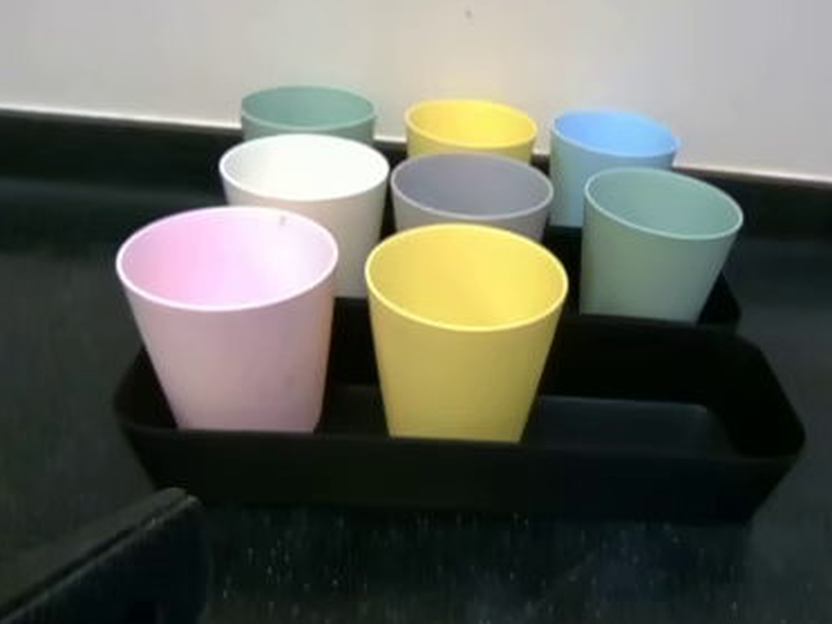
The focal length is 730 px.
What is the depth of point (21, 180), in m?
0.473
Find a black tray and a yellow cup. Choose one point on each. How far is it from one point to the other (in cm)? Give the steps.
Black tray: at (640, 381), depth ≈ 35.3 cm
Yellow cup: at (466, 280), depth ≈ 31.0 cm
Gap in the image plane ≈ 9.4 cm
Depth gap = 35.3 - 31.0 = 4.3 cm
Straight-line distance = sqrt(gap in the image plane^2 + depth gap^2) = sqrt(9.4^2 + 4.3^2) = 10.3 cm
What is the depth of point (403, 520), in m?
0.287
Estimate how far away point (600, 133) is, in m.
0.454
